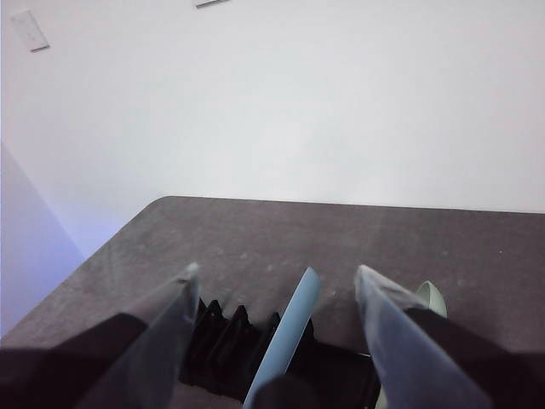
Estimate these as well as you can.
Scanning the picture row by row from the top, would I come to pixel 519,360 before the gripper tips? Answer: No
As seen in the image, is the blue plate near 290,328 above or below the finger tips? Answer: Below
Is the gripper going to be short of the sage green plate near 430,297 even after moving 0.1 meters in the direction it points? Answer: Yes
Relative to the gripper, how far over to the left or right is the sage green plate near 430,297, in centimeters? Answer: Right: 15.8 centimeters
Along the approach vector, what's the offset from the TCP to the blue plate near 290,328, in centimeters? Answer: ~22.9 centimeters
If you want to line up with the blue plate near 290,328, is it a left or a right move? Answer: Right
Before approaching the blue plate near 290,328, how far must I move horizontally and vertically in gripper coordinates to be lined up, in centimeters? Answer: Right: 1.3 centimeters / down: 20.9 centimeters
